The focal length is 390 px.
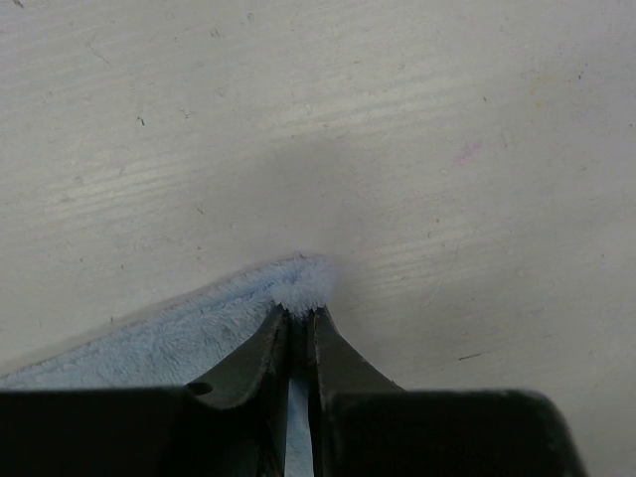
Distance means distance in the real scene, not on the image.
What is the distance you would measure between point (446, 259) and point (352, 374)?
8.6 cm

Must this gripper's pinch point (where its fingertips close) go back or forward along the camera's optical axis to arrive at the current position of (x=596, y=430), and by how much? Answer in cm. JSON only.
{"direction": "forward", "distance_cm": 2.1}

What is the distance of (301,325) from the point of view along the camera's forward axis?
114 mm

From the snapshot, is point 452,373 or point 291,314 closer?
point 291,314

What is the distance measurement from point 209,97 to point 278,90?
0.03 m

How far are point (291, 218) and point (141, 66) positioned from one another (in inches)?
2.95

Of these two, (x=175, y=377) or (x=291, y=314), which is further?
(x=175, y=377)

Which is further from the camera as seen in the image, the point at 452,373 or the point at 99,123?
the point at 452,373

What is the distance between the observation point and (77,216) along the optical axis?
0.473 feet

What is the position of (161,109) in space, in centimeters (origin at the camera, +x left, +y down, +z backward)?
(5.8, -4.7, -13.8)

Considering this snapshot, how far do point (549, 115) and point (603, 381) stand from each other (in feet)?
0.38

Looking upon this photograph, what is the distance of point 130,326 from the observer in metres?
0.15

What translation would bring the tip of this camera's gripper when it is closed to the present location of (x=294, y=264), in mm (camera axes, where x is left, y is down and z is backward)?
(3, -16, 0)

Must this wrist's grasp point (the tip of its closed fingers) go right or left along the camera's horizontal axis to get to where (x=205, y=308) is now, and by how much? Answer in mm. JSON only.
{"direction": "left", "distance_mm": 38}

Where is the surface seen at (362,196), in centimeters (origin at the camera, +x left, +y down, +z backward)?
(-1.4, -1.7, -14.6)

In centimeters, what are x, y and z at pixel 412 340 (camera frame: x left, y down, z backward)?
(-3.6, 4.0, -15.8)

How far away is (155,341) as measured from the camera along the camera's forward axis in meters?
0.15

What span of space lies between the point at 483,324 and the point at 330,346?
88 mm

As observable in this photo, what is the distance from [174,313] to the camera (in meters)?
0.15

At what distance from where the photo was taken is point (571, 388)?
0.539ft

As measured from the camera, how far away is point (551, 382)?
0.16m

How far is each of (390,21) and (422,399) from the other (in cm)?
13.6

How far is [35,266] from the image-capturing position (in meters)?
0.15

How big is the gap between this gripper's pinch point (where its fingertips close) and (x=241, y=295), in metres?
0.02

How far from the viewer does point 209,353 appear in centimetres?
15.2
